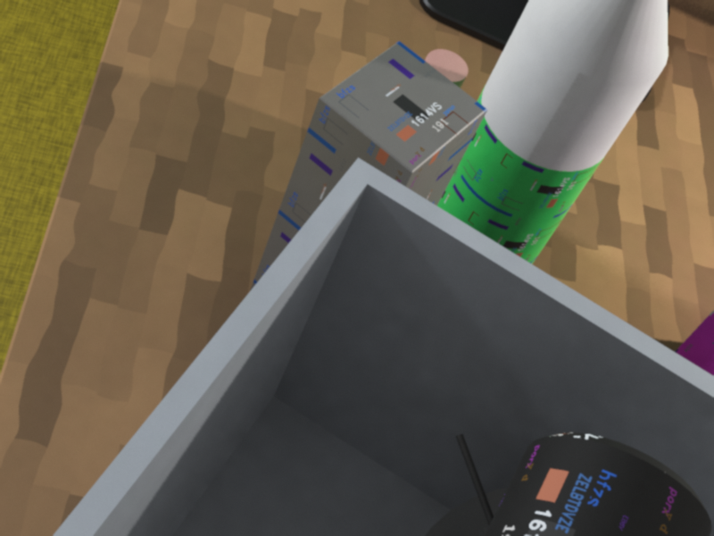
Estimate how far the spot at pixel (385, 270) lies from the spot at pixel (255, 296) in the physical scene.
112 mm
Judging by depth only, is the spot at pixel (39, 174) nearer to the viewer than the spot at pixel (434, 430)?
no
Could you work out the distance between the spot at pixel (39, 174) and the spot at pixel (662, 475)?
1275 mm
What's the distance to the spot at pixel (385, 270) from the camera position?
621 mm
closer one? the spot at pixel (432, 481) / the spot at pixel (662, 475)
the spot at pixel (662, 475)
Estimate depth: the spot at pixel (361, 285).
639 mm
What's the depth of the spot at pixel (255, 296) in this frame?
527 mm
